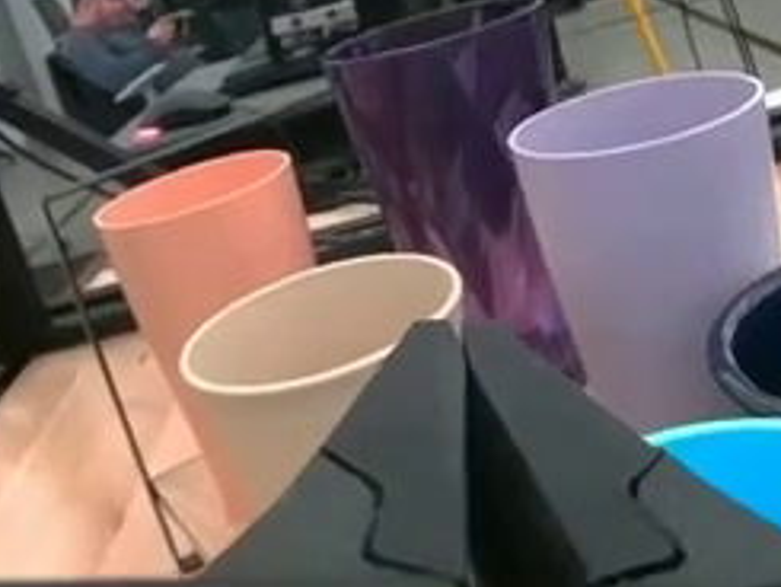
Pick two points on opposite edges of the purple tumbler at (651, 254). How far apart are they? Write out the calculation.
Real size: about 6.7 cm
Opposite edges: (551, 276), (779, 227)
Size in the image = sqrt((779 - 551)^2 + (276 - 227)^2) = 233 px
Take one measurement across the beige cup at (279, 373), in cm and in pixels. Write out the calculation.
Real size: about 8.2 cm
Opposite edges: (209, 442), (401, 255)
Size in the image = sqrt((401 - 209)^2 + (442 - 255)^2) = 268 px
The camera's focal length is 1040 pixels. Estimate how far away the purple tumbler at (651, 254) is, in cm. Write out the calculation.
Depth = focal length * real size / size in the image = 1040 * 6.7 / 233 = 29.9 cm
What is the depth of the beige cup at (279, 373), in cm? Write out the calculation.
Depth = focal length * real size / size in the image = 1040 * 8.2 / 268 = 31.8 cm
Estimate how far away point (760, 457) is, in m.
0.211
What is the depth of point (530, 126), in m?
0.336
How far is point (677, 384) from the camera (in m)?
0.308
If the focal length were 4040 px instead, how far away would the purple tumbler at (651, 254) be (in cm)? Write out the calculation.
Depth = focal length * real size / size in the image = 4040 * 6.7 / 233 = 116.2 cm
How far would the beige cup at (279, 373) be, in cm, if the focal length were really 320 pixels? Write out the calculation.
Depth = focal length * real size / size in the image = 320 * 8.2 / 268 = 9.8 cm
